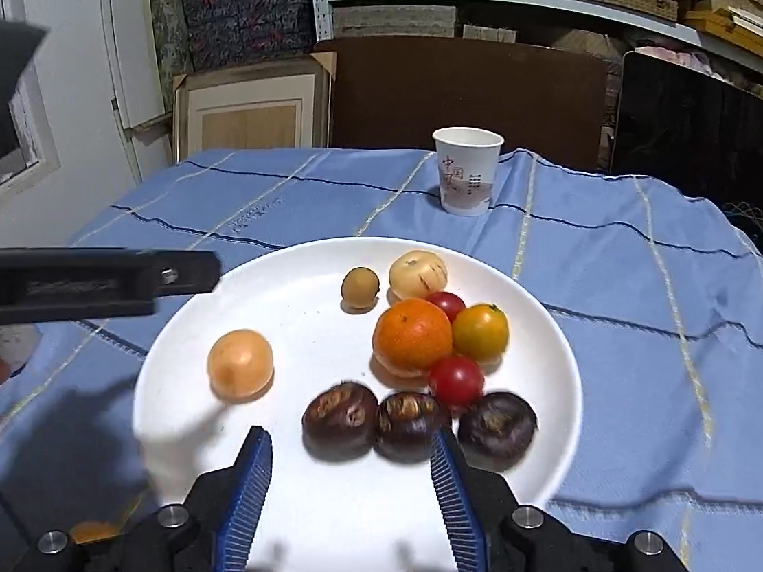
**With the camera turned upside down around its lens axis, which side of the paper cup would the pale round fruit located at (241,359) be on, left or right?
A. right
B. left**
A. right

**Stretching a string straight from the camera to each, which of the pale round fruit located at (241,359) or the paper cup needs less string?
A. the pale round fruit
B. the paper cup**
A. the pale round fruit

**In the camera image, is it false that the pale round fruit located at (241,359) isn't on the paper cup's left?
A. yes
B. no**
A. yes

